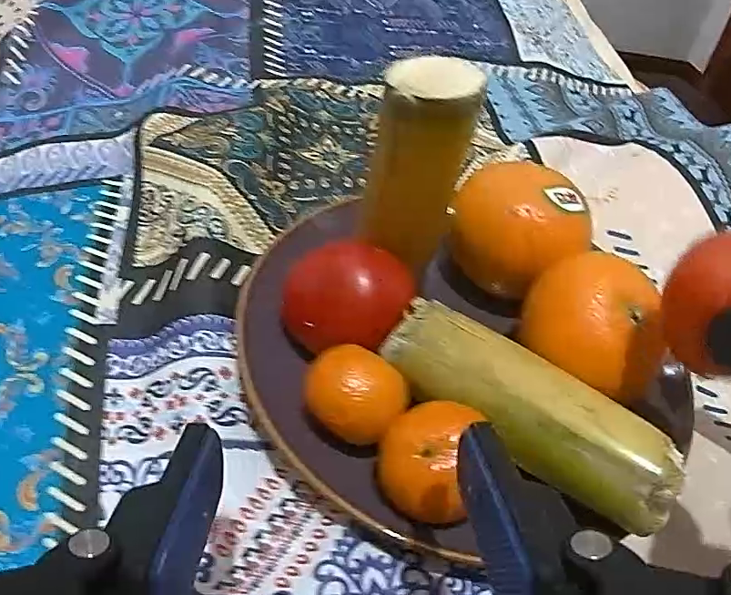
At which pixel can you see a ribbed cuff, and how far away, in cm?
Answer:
not in this picture
